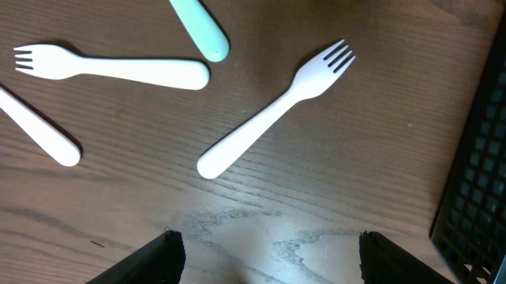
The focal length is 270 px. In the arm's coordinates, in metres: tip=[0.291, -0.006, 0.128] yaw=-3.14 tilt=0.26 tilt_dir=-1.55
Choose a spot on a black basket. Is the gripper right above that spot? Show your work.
Black basket: pixel (482, 238)
Going straight down, the gripper lands at: (269, 157)
Error right in the image ≈ 0.146 m
Error up in the image ≈ -0.040 m
Image right, in the arm's axes = (cos(yaw), sin(yaw)) = (cos(-3.14), sin(-3.14)) = (-1.000, -0.002)
Image up, in the arm's axes = (-sin(yaw), cos(yaw)) = (0.002, -1.000)
Move = error right * image right + error up * image up = 0.146 * (-1.000, -0.002) + (-0.040) * (0.002, -1.000) = (-0.146, 0.040) m
Goal = tip + move = (0.291, -0.006) + (-0.146, 0.040) = (0.145, 0.034) m
Distance to move = sqrt((-0.146)^2 + 0.040^2) = 0.151 m
Lined up (within 0.02 m)? 0.151 >= 0.02, so no
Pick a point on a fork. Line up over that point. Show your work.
Fork: pixel (323, 70)
Going straight down, the gripper lands at: (269, 157)
Error right in the image ≈ 0.041 m
Error up in the image ≈ 0.072 m
Image right, in the arm's axes = (cos(yaw), sin(yaw)) = (cos(-3.14), sin(-3.14)) = (-1.000, -0.002)
Image up, in the arm's axes = (-sin(yaw), cos(yaw)) = (0.002, -1.000)
Move = error right * image right + error up * image up = 0.041 * (-1.000, -0.002) + 0.072 * (0.002, -1.000) = (-0.041, -0.072) m
Goal = tip + move = (0.291, -0.006) + (-0.041, -0.072) = (0.250, -0.078) m
Distance to move = sqrt((-0.041)^2 + (-0.072)^2) = 0.083 m
Already lined up (within 0.02 m)? 0.083 >= 0.02, so no
